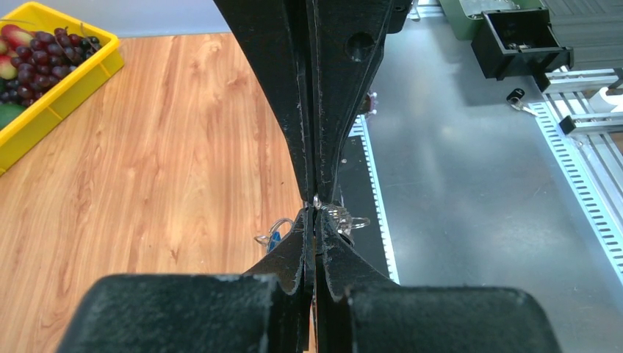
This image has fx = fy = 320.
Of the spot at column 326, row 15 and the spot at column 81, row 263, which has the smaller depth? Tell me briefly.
The spot at column 326, row 15, by the look of it.

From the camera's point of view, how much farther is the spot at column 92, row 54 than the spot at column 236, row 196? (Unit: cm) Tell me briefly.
It's 9.4 cm farther away.

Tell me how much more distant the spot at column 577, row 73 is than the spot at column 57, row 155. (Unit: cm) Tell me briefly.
8.8 cm farther.

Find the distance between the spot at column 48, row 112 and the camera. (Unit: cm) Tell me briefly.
The camera is 55.8 cm from the spot at column 48, row 112.

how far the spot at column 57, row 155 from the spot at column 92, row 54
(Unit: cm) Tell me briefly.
approx 21.8 cm

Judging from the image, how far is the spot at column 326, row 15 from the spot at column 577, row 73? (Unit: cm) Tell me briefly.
Around 80.0 cm, point to point.

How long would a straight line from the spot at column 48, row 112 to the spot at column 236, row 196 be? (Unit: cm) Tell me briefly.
I'd say 37.4 cm.

